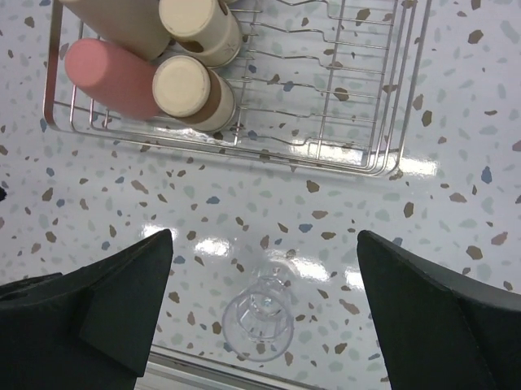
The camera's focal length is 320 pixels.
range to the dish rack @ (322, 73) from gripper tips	0.340 m.
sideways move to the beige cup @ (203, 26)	0.065 m to the left.
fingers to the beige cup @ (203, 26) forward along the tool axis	0.270 m.
